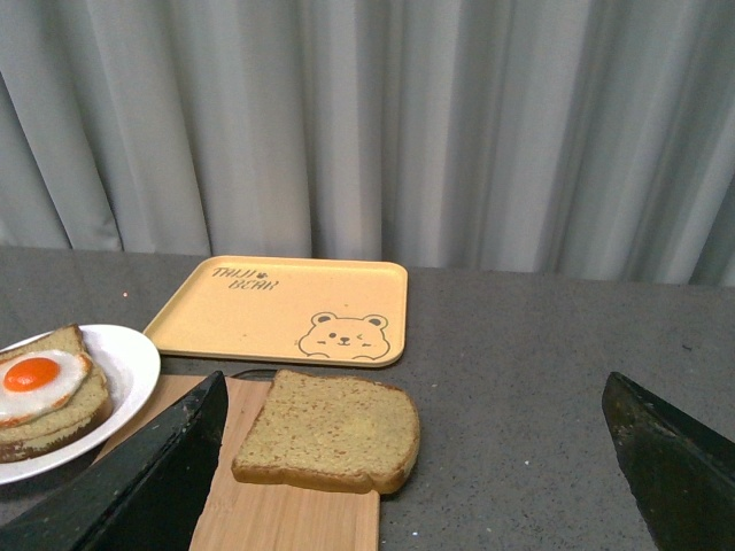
<question>Which object lies further away from the lens, point (152, 103) or point (145, 429)?</question>
<answer>Point (152, 103)</answer>
<question>Quick sanity check: point (580, 279) more than 20 inches out from the camera?</question>
<answer>Yes</answer>
<question>What is the distance between the camera and point (445, 173)? [inches]</question>
<answer>Approximately 25.1 inches</answer>
<question>Along the viewing direction, how far away is point (164, 328)? [inches]</question>
<answer>Approximately 22.4 inches</answer>
<question>Please tell me the depth of point (132, 98) as seen from the camera. [inches]</question>
<answer>Approximately 23.3 inches</answer>
<question>Can you tell how far point (643, 305) is from the camera? [inches]</question>
<answer>Approximately 24.4 inches</answer>
